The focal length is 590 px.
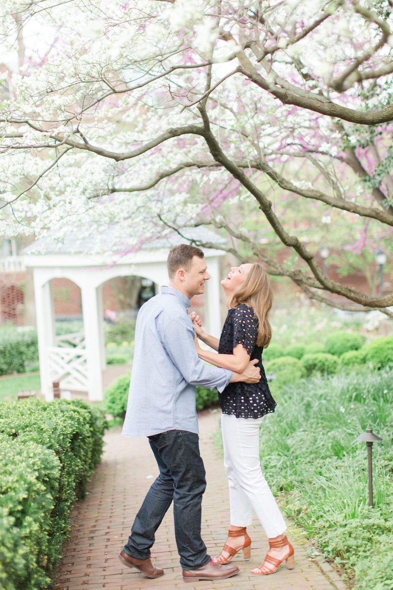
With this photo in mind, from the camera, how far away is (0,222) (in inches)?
212

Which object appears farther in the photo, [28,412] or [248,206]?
[248,206]

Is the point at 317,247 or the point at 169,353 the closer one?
the point at 169,353

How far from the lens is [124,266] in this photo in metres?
11.4

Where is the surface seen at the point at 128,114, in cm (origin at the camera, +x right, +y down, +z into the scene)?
(-70, -186, 610)

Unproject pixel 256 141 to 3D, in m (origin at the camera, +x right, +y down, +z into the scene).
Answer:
(0.57, -1.46, 5.64)

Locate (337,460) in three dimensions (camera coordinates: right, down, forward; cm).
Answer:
(124, 145, 520)

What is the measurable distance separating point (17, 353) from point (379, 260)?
37.1 feet

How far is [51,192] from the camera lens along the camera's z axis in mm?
5443

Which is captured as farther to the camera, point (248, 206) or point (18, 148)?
point (248, 206)

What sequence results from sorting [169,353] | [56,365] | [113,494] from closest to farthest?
1. [169,353]
2. [113,494]
3. [56,365]

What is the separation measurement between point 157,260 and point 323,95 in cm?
616

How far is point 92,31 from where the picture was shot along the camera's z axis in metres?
3.38

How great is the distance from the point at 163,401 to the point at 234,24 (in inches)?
119

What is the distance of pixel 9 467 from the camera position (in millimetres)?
2926

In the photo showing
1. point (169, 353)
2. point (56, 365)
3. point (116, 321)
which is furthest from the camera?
point (116, 321)

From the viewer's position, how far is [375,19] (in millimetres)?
4210

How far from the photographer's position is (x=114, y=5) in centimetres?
464

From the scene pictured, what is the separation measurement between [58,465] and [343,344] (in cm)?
932

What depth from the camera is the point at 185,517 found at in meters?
3.41

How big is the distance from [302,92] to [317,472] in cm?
306

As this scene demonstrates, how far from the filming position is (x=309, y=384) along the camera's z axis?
26.6 feet

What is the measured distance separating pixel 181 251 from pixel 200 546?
5.72 ft
